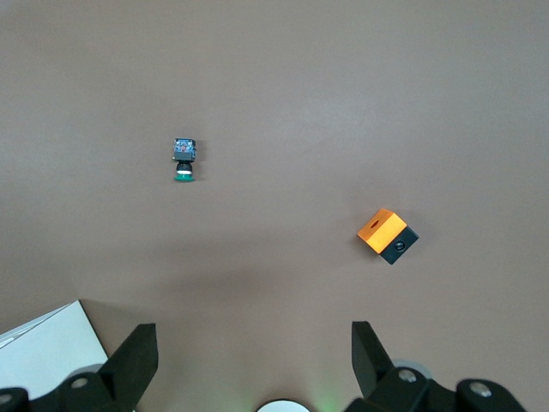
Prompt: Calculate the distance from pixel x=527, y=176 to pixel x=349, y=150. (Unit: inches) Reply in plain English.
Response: Around 14.0 inches.

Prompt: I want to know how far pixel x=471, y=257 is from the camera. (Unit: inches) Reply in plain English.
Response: It's 26.3 inches away.

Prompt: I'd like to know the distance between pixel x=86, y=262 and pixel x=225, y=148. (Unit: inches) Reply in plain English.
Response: Looks like 14.6 inches.

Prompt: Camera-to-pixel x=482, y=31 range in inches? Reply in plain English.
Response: Estimated at 24.3 inches.

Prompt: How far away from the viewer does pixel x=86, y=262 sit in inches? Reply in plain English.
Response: Approximately 26.7 inches.

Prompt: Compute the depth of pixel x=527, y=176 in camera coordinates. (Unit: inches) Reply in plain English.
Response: Around 25.4 inches.

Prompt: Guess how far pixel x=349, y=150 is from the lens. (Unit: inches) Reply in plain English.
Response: The depth is 25.5 inches.

